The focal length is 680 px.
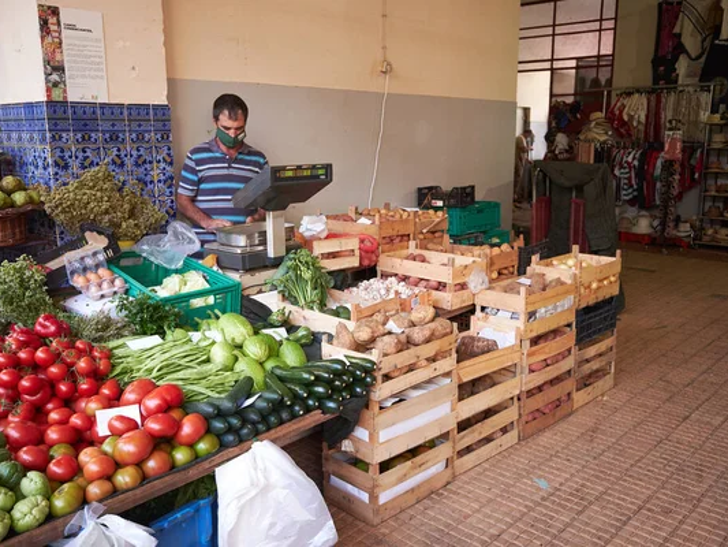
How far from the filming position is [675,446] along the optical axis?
12.6 ft

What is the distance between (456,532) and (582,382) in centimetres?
188

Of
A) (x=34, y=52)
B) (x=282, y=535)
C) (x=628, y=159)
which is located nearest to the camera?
(x=282, y=535)

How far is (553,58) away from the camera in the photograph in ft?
42.2

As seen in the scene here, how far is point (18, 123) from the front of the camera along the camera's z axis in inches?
155

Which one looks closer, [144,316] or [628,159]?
[144,316]

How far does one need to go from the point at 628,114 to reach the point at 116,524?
10680mm

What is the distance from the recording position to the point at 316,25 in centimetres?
534

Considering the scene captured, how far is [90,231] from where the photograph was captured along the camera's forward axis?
3507 millimetres

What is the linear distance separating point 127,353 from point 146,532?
94cm

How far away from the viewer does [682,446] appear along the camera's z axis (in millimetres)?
3847

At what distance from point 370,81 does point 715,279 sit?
521cm

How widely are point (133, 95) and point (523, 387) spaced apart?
9.28 feet

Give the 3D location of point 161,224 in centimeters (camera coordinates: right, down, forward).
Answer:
(-127, -30, 428)

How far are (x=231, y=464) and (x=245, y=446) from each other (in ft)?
0.41

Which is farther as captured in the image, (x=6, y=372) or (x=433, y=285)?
(x=433, y=285)

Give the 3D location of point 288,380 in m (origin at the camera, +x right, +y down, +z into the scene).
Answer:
(-0.31, 0.44, 2.77)

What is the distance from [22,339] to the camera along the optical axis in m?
2.57

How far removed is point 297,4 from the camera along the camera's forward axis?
5.16 meters

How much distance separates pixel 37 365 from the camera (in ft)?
8.30

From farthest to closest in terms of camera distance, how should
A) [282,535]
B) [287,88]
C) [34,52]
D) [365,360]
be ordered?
[287,88]
[34,52]
[365,360]
[282,535]

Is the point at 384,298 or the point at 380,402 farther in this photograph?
the point at 384,298

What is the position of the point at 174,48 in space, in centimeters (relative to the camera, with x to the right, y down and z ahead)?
(-125, -148, 448)
